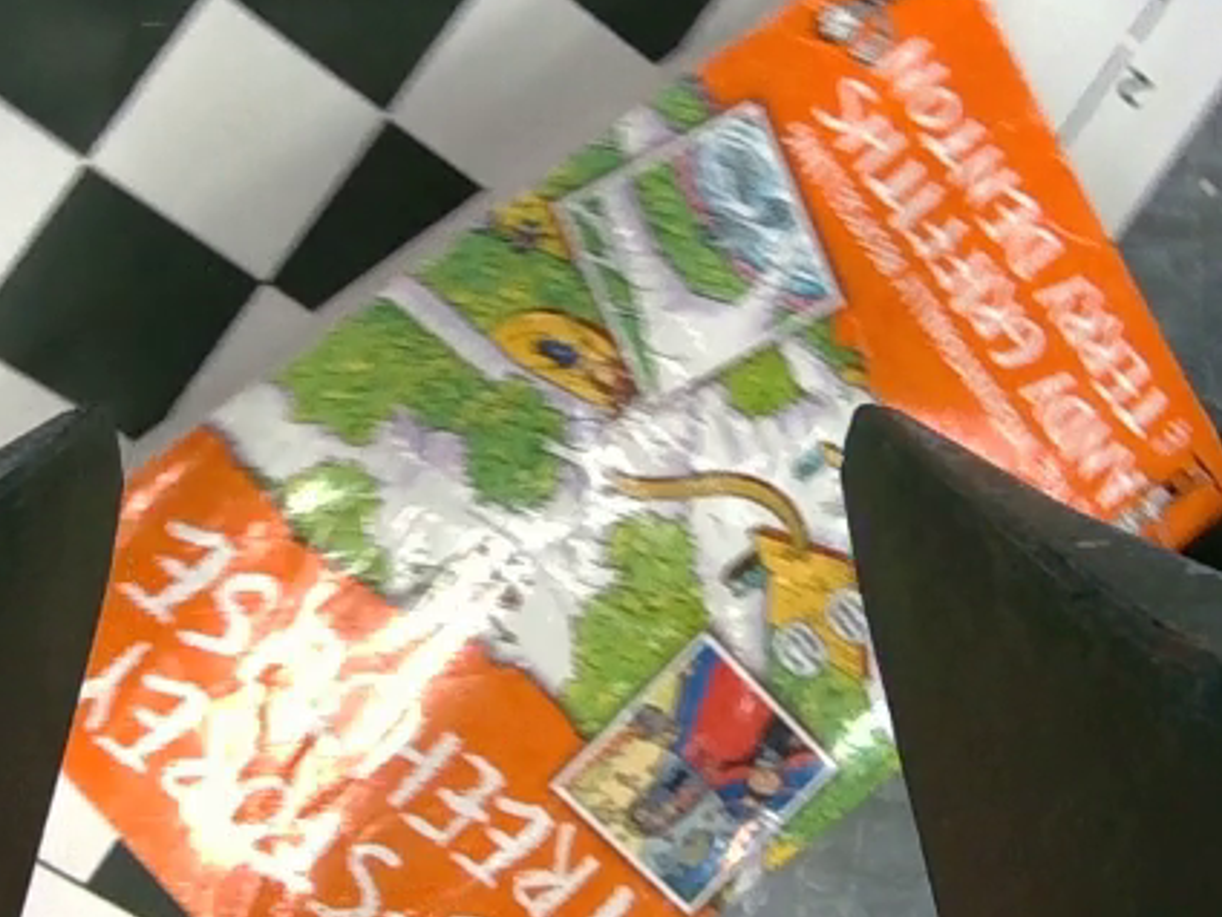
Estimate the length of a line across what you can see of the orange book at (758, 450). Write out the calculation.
True size ≈ 19.5 cm
Edges: (161, 884), (1090, 210)
Size in the image = √((1090 - 161)² + (884 - 210)²) = 1148 px
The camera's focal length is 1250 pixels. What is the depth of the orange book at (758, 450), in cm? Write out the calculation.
Depth = focal length · true size / size in the image = 1250 · 19.5 / 1148 = 21.2 cm
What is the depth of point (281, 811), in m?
0.20
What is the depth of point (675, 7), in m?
0.23
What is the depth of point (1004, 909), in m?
0.10
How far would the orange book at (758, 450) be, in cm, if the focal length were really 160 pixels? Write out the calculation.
Depth = focal length · true size / size in the image = 160 · 19.5 / 1148 = 2.7 cm
